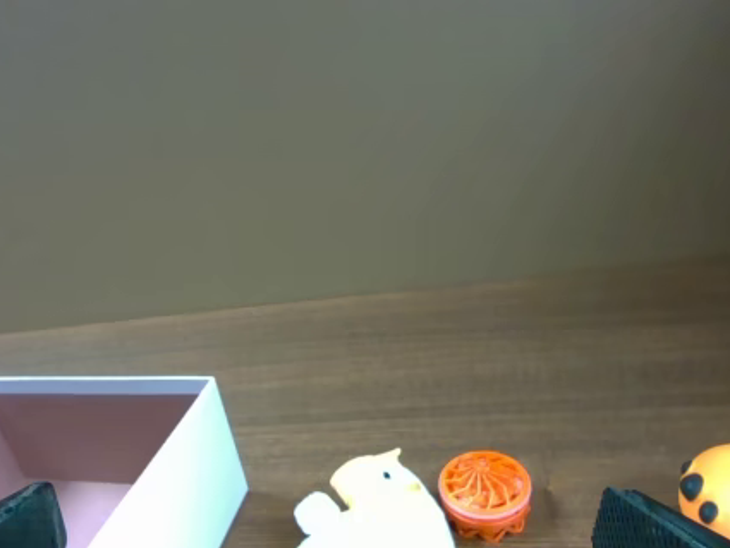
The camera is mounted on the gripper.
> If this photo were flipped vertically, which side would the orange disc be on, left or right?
right
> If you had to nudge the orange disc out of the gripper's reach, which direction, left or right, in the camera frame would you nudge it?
right
